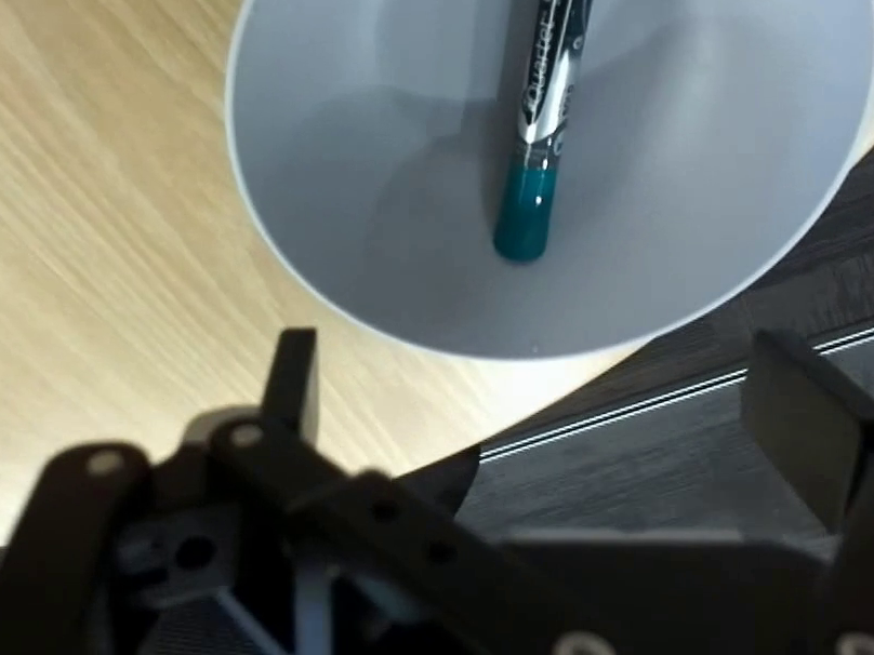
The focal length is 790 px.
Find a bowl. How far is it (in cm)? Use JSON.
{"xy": [723, 99], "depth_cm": 26.2}
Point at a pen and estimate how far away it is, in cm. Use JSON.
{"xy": [544, 94], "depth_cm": 26.0}
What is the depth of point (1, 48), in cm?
26.6
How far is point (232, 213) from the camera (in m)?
0.307
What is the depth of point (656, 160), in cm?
28.5
